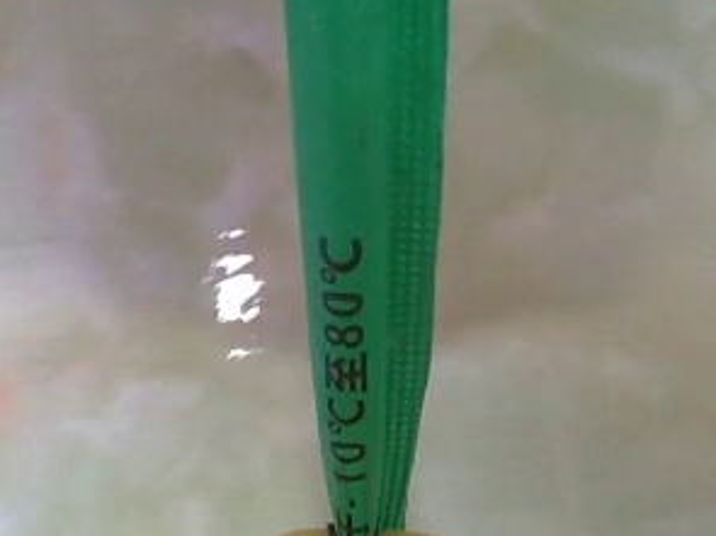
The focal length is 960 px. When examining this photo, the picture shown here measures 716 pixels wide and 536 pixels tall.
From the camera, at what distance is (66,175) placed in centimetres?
9.8

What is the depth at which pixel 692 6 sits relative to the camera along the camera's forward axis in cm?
8.4

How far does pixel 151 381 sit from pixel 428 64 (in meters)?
0.053

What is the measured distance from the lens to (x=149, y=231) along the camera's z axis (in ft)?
0.332

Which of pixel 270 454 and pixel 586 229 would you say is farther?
pixel 270 454

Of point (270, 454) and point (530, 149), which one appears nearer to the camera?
point (530, 149)

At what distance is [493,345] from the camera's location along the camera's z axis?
0.106m

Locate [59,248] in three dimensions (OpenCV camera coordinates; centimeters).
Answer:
(-3.2, -0.2, 10.3)

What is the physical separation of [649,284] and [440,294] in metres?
0.022

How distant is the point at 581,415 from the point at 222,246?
0.046 metres

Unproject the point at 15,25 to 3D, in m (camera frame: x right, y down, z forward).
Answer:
(-0.033, -0.023, 0.089)

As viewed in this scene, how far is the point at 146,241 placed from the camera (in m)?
0.102

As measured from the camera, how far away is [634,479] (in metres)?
0.116

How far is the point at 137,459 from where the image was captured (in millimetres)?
120

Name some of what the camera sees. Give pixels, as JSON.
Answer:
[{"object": "green wrapped strip", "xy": [360, 8]}]

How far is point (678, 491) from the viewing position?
0.382ft
